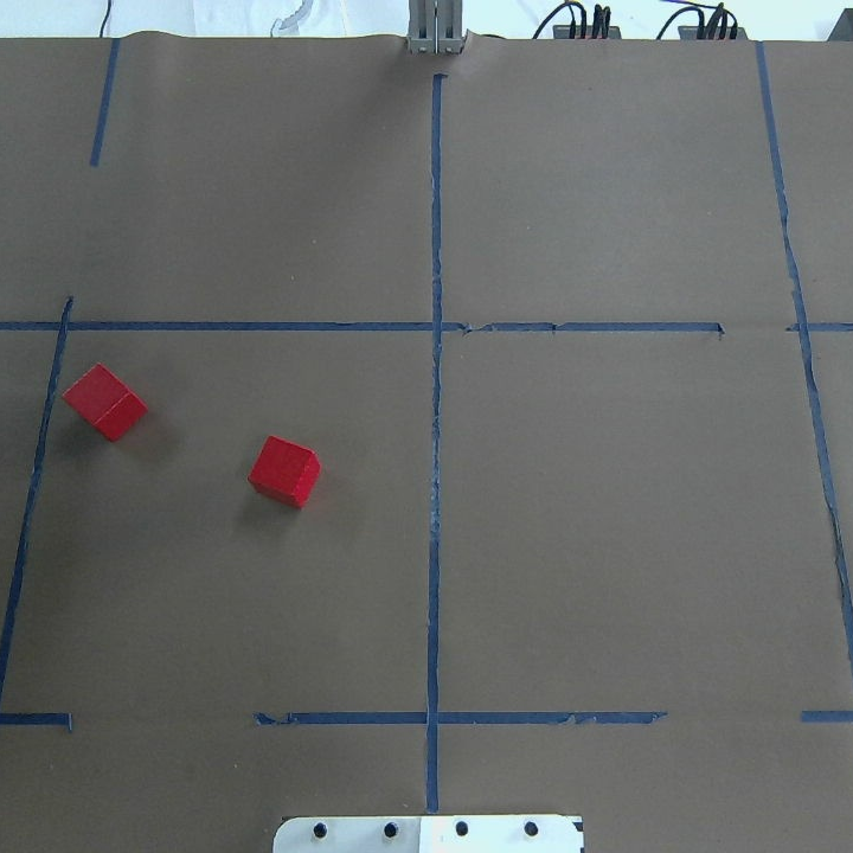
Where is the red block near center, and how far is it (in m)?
(284, 470), 0.788 m
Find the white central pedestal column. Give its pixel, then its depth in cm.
(328, 833), 71.1 cm
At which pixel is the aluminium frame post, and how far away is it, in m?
(434, 27), 0.989 m
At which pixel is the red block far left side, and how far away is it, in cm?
(114, 409), 80.7 cm
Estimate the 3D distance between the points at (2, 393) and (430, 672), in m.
0.528
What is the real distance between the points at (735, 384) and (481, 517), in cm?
30.8
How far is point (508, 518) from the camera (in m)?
0.824
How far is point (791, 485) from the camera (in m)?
0.842
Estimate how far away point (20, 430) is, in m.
0.854
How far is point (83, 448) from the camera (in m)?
0.851
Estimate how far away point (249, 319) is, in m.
0.901
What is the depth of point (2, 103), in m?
0.998
